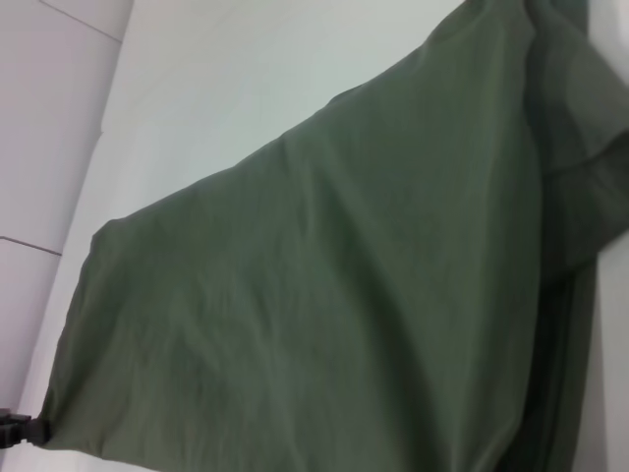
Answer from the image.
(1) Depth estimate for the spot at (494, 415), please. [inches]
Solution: That's 8.5 in.
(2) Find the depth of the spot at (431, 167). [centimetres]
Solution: Its depth is about 27.8 cm.
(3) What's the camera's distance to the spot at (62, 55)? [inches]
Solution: That's 39.1 in.
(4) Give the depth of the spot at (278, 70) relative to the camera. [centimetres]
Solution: 51.1 cm.
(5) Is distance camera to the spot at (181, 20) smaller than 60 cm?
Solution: no
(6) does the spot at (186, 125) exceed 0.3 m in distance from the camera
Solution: yes
